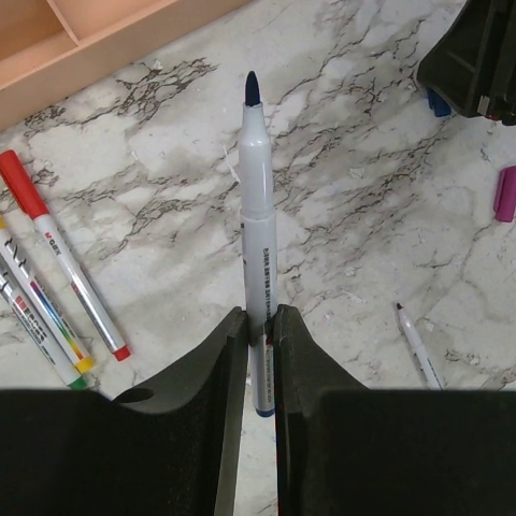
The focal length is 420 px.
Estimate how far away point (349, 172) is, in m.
0.291
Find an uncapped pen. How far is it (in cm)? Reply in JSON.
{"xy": [418, 344], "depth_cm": 29.7}
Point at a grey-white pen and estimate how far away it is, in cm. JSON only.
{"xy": [256, 215], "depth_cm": 11.3}
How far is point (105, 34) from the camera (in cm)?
22.2
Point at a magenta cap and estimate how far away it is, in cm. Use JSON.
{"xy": [510, 192], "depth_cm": 30.1}
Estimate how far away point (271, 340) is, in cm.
14.4
